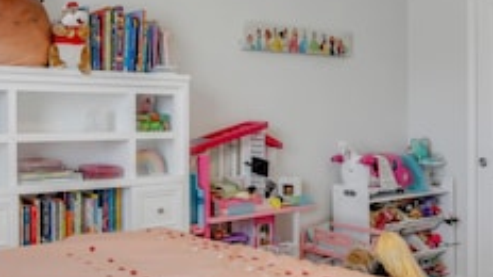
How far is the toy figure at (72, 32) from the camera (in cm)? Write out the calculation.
Opposite edges: (71, 2), (71, 69)
Real size: about 29.1 cm
Size in the image = 69 - 2 = 67 px
Focal length: about 630 px
Distance from the camera = focal length * real size / size in the image = 630 * 29.1 / 67 = 273.6 cm
